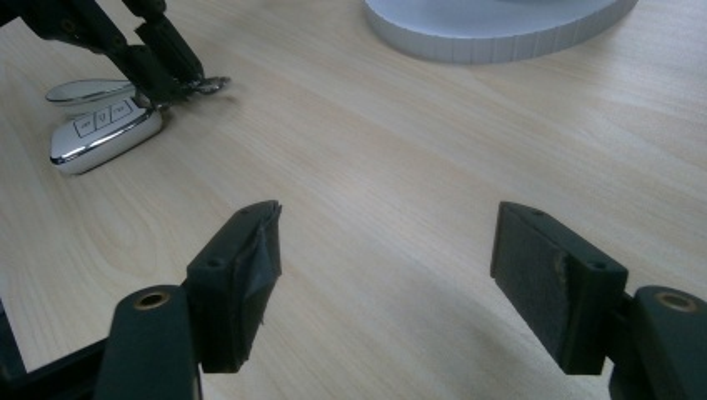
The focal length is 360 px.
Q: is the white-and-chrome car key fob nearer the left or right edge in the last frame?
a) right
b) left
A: b)
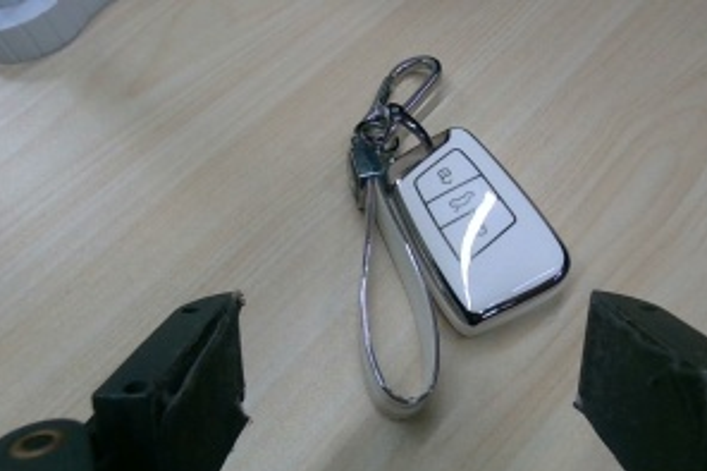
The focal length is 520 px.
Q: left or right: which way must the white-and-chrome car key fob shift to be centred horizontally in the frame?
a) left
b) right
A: a)
